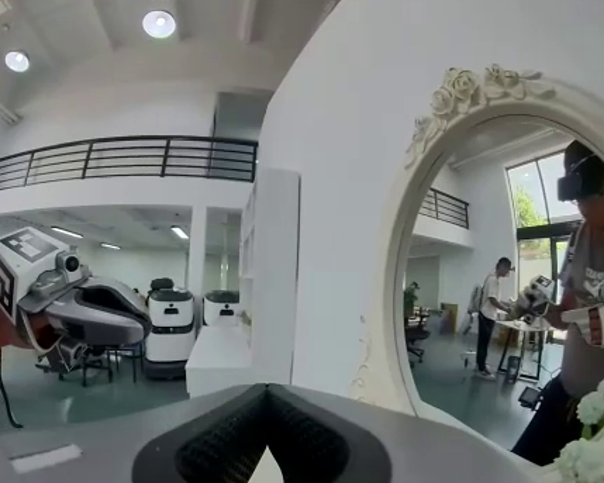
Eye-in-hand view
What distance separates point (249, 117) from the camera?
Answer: Looking through the camera, point (249, 117) is about 4.38 meters away.
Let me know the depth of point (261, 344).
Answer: Measured from the camera, point (261, 344) is 1.11 meters away.
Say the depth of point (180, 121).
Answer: The z-distance from the camera to point (180, 121) is 3.72 meters.
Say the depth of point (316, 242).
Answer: In this image, the depth of point (316, 242) is roughly 1.01 meters.
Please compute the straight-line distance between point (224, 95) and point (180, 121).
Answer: Measured in 3D, the distance from point (224, 95) to point (180, 121) is 1.25 meters.
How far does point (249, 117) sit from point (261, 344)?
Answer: Straight-line distance, point (261, 344) to point (249, 117): 4.76 meters.
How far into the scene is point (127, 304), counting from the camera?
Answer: Point (127, 304) lies at roughly 0.17 meters from the camera.
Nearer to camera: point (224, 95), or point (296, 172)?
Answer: Looking at point (224, 95) and point (296, 172), the camera sits closer to point (296, 172).
